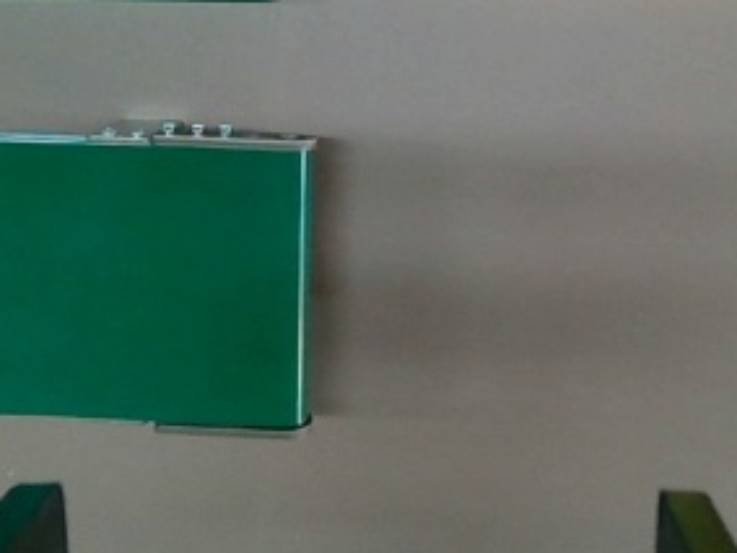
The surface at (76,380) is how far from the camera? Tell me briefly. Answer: The surface at (76,380) appears at a camera distance of 54.9 centimetres.
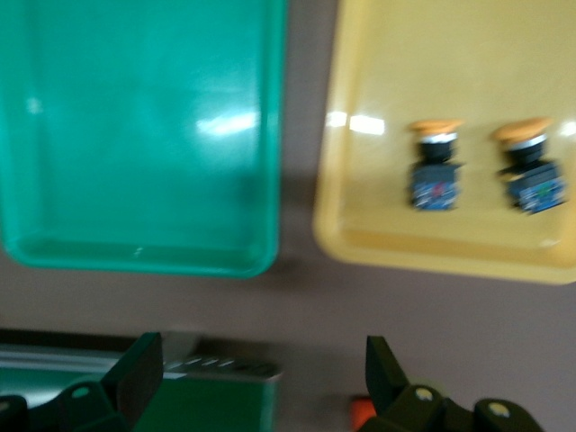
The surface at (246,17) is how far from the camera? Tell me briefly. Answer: The surface at (246,17) appears at a camera distance of 30.2 centimetres.
